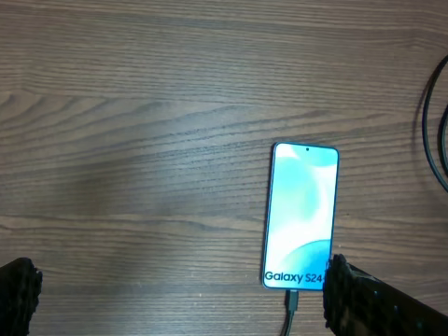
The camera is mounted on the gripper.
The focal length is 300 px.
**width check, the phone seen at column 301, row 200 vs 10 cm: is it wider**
nope

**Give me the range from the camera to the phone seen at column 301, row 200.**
approx. 33.0 cm

